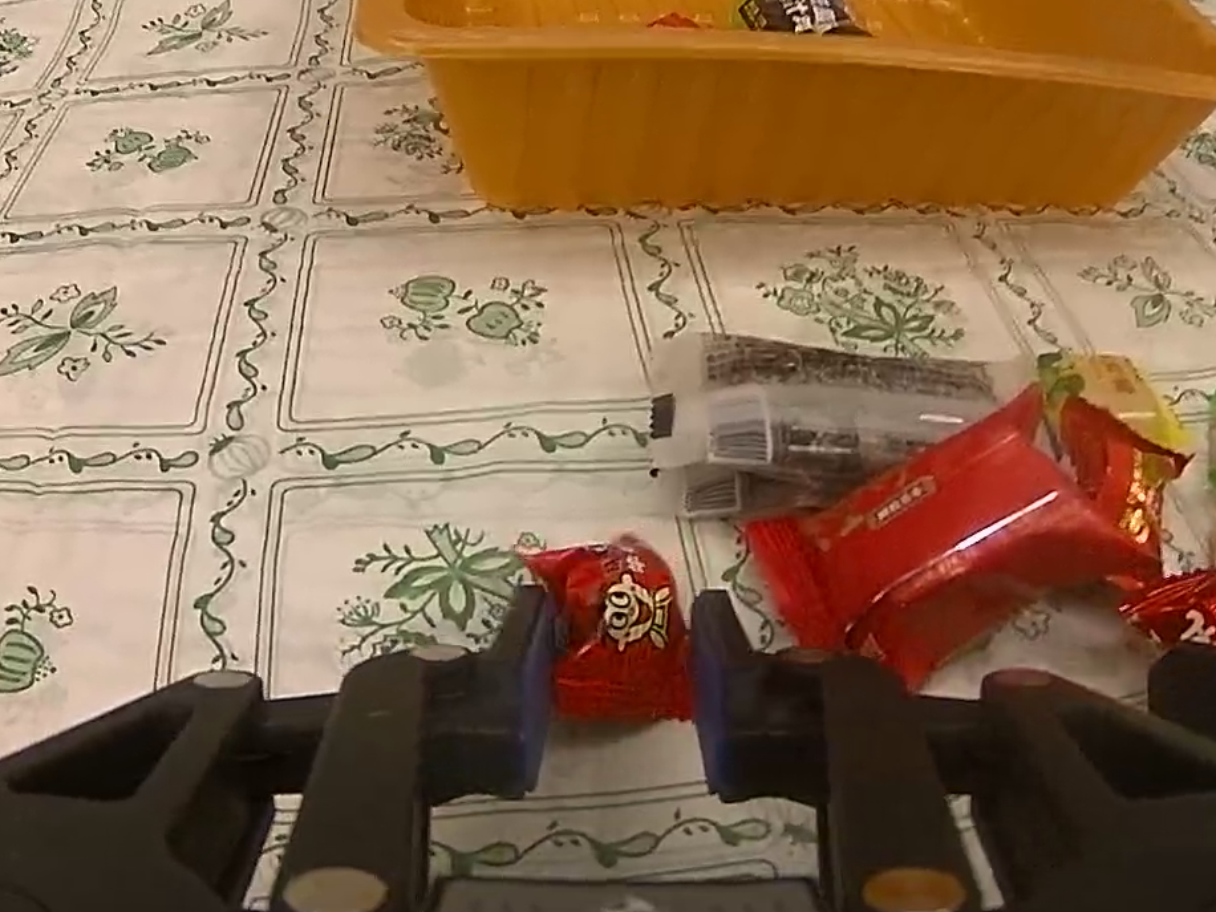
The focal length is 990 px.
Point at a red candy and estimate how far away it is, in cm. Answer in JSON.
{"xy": [625, 635], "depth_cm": 14.7}
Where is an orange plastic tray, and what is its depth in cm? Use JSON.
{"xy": [1024, 65], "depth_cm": 23.2}
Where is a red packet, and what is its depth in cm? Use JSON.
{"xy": [972, 527], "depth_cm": 15.8}
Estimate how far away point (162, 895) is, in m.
0.056
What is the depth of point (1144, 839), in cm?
6.0
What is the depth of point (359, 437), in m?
0.206
